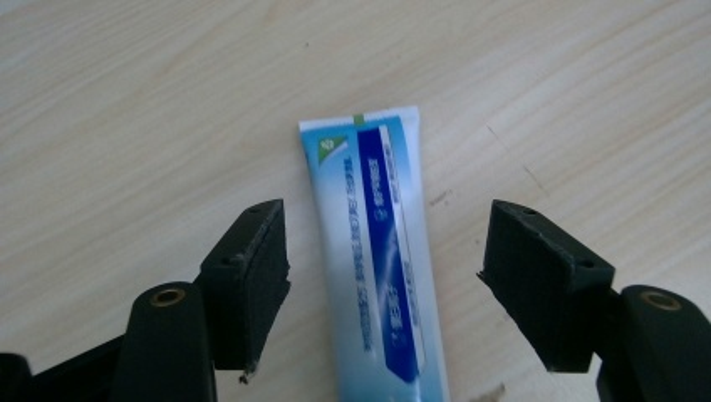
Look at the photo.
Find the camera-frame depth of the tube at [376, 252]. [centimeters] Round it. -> 14 centimeters.
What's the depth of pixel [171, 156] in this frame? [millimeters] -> 187 millimeters.
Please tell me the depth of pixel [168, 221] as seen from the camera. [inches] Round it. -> 7 inches.
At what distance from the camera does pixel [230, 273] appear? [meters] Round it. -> 0.07 meters.
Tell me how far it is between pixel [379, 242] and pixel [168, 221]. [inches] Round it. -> 4 inches.
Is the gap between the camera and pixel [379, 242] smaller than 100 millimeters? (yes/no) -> No.
